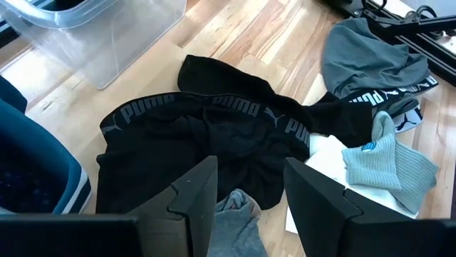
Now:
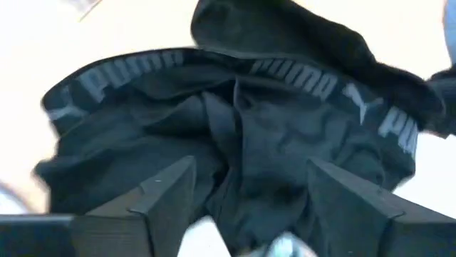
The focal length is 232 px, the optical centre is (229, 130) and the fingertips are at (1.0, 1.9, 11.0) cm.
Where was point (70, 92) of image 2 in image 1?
[115, 118]
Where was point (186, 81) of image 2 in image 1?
[176, 110]
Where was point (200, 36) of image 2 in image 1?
[183, 86]
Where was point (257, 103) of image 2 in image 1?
[217, 120]
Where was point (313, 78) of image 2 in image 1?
[246, 105]
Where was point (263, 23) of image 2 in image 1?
[217, 78]
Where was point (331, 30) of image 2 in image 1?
[252, 79]
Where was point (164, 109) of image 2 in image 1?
[165, 125]
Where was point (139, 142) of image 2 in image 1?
[152, 142]
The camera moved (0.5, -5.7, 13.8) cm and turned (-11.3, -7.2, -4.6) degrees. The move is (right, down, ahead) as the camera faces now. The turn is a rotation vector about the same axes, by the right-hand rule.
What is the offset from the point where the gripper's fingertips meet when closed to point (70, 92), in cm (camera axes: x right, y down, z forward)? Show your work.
Same point in image 1: (115, 118)
Lens distortion: small
With the camera's turn undone = (115, 118) rotated by (11.3, 7.2, 4.6) degrees = (149, 65)
Shift in x = 149 - 70 = 79 px
Pixels from centre = 149 - 229 = -80 px
Depth = (focal length × move right - pixels from centre × move ahead) / shift = (232 × 0.5 - (-80) × 13.8) / 79 = (116 - (-1104)) / 79 = 1220 / 79 = 15.4 cm
Right of the camera ≈ -10.7 cm
Down from the camera ≈ -2.6 cm
From the fingertips = (right, down, depth) - fingertips = (-10.7, -2.6, 15.4) - (1.0, 1.9, 11.0) = (-11.7, -4.5, 4.4) cm
Between the fingers? no
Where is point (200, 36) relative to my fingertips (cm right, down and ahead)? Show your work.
Same point in image 1: (183, 86)
Lens distortion: small, but the parallax is too slight for a reliable depth
Depth by eye ≈ 20.3 cm
Right of the camera = (x - centre x) × depth / focal length = (200 - 229) × 20.3 / 232 = -2.5 cm
Down from the camera = (y - centre y) × depth / focal length = (36 - 130) × 20.3 / 232 = -8.2 cm
From the fingertips = (right, down, depth) - fingertips = (-2.5, -8.2, 20.3) - (1.0, 1.9, 11.0) = (-3.5, -10.1, 9.3) cm
Between the fingers? no
